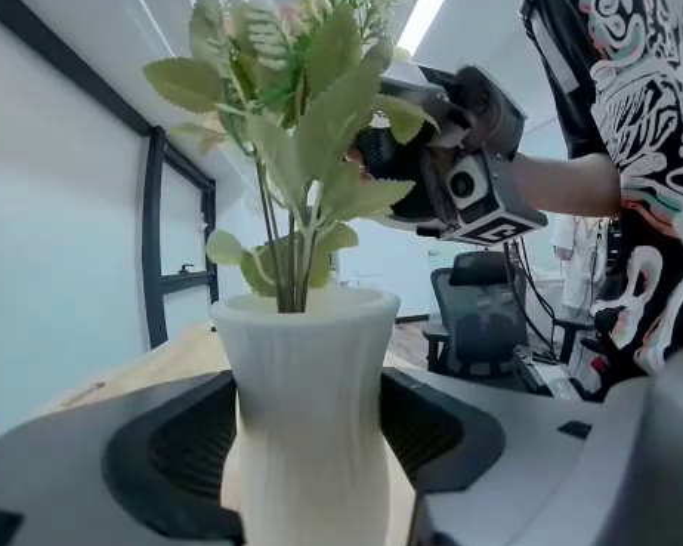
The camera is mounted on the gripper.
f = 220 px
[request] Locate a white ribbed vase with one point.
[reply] 308,425
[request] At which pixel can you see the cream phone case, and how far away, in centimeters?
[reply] I can't see the cream phone case here.
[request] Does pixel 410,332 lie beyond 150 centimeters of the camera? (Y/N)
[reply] Y
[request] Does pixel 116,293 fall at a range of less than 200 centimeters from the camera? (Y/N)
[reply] Y
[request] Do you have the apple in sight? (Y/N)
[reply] N
